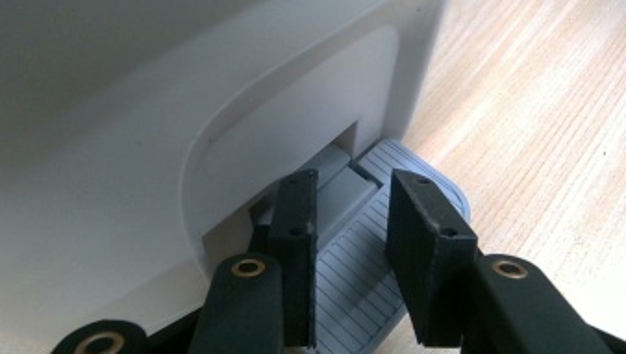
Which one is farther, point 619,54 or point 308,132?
point 619,54

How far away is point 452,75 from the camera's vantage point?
0.573 feet

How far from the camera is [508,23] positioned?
7.77 inches

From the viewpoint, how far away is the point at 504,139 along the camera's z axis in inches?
5.94

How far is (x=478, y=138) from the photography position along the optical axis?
15.2 centimetres

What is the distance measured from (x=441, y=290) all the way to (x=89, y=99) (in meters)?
0.062

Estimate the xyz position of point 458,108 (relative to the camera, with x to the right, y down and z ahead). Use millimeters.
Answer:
(59, -28, 162)

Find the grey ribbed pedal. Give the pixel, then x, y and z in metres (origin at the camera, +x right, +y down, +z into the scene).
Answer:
(362, 262), at (0.012, 0.020, 0.096)

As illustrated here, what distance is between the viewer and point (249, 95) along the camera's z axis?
0.063 m

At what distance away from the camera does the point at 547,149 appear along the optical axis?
0.483 feet

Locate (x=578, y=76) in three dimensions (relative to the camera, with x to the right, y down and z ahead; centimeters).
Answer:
(11.5, -4.3, 17.1)

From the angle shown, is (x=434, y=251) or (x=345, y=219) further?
(x=345, y=219)

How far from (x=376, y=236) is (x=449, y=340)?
0.104ft

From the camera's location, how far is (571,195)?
0.441 ft

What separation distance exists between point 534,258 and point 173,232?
10.6 centimetres

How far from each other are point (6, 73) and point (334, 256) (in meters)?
0.073

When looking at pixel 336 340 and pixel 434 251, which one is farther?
pixel 336 340

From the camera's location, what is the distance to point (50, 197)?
1.95 inches
